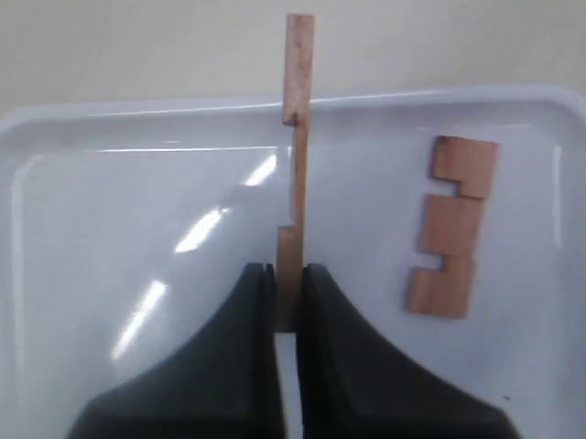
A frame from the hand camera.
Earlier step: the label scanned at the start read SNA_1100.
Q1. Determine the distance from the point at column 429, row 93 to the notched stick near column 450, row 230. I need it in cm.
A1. 5.8 cm

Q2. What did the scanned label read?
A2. The scanned label read SNA_1100.

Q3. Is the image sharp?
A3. No, the image looks soft and blurry, especially in the background.

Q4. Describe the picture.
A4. A dark gripper holds a long, notched brown piece upright over a pale tray, with another notched brown piece lying in the tray on the right.

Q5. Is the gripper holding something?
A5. Yes, a brown notched piece.

